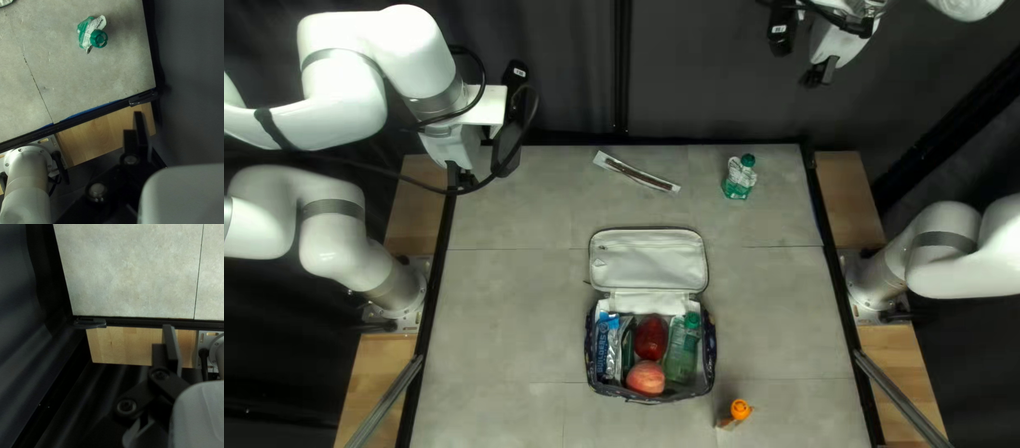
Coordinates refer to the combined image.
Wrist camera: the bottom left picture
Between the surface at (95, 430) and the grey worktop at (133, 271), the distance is 43.7cm.
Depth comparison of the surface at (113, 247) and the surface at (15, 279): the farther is the surface at (15, 279).
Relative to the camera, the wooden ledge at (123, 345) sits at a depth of 60.6cm.
